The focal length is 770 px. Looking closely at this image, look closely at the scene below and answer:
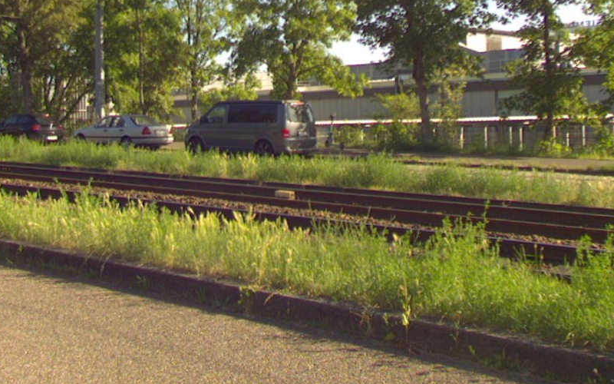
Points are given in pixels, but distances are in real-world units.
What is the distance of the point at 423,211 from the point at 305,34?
2150cm

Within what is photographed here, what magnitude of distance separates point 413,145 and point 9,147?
14.5 m

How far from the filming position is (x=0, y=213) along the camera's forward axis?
764cm

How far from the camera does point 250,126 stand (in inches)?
974

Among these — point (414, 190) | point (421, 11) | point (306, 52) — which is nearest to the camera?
point (414, 190)

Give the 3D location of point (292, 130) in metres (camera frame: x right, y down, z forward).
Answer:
(-0.48, -1.84, 23.91)

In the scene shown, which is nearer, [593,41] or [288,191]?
[288,191]

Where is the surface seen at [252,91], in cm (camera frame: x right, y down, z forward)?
(-299, -532, 4178)

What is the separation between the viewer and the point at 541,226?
1003 centimetres

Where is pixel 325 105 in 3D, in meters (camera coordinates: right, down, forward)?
(1.44, -7.01, 64.30)

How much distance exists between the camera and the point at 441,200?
1308 cm

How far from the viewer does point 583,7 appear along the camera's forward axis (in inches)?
1151

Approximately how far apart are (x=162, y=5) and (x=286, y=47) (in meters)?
7.29

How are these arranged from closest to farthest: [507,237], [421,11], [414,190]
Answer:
[507,237] < [414,190] < [421,11]

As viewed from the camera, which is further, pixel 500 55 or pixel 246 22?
pixel 500 55

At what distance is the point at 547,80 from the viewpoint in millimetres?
29014

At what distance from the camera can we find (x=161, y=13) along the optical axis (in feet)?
115

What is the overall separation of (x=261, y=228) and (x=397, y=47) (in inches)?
733

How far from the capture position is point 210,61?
134 feet

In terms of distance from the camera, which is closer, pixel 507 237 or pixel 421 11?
pixel 507 237

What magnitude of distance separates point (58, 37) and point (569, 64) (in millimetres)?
32688

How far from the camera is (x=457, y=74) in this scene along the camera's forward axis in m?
30.2

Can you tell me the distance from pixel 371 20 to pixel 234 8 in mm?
16589
